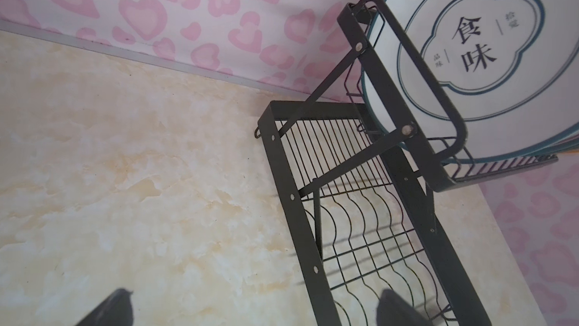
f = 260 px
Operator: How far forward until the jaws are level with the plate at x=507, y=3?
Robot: 8.5 inches
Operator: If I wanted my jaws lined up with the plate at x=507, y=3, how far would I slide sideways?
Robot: right: 9.7 inches
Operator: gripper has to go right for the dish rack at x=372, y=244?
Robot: yep
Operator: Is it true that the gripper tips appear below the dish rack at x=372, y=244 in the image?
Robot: yep
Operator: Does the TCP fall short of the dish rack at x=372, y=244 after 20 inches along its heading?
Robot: nope
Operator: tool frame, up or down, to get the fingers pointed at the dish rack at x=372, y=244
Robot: down
